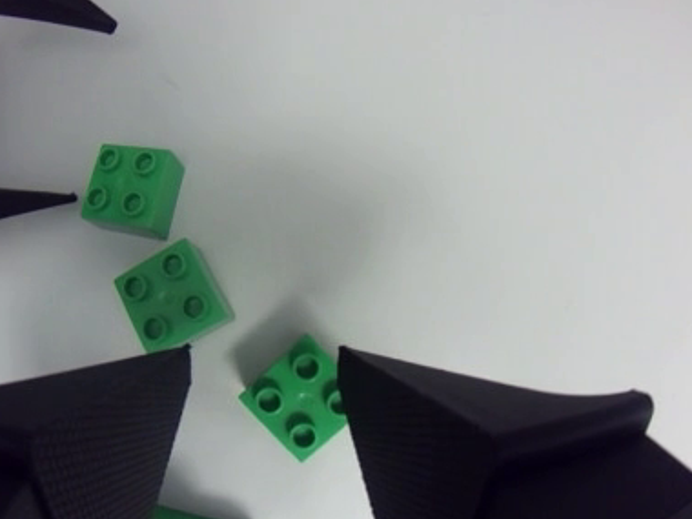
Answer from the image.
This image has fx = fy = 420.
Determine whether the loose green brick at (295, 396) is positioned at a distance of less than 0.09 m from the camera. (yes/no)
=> No
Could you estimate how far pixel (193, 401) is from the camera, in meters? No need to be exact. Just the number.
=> 0.14
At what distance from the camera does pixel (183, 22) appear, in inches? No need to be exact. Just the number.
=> 7
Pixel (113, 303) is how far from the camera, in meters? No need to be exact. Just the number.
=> 0.15
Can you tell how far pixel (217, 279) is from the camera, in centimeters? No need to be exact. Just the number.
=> 15
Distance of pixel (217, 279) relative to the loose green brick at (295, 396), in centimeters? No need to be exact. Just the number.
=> 5
